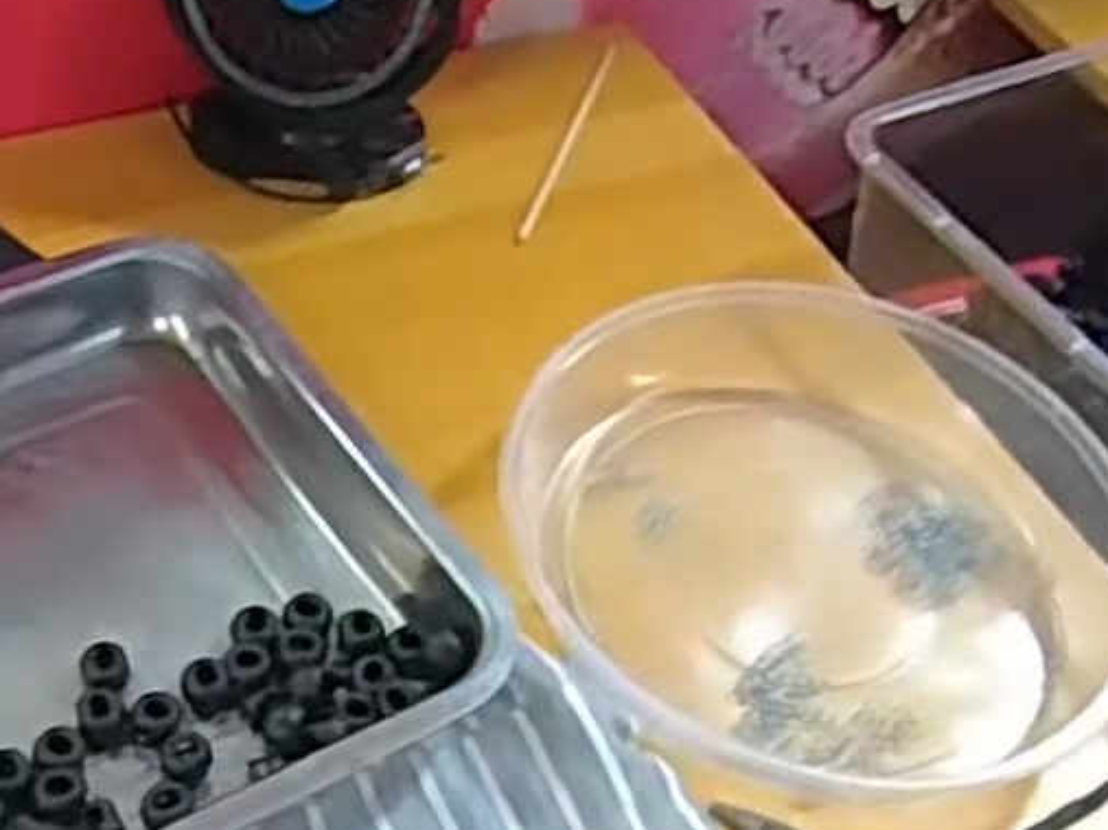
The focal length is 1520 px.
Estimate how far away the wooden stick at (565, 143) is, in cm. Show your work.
Opposite edges: (616, 44), (518, 244)
Actual span ≈ 10.6 cm
Apparent span = √((616 - 518)² + (244 - 44)²) = 223 px
Distance = focal length · actual span / apparent span = 1520 · 10.6 / 223 = 72.3 cm
